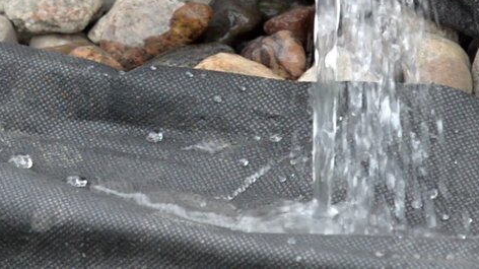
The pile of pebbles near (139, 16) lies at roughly 69.6 cm from the camera.
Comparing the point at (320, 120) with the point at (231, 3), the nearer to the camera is the point at (320, 120).
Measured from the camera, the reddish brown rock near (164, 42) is 68.9 cm away.
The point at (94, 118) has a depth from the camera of 61.1 cm.
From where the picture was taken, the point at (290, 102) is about 61.3 cm away.
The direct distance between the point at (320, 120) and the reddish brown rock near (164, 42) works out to 9.7 cm.
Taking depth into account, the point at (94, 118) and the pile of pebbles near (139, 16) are 9.0 cm apart.
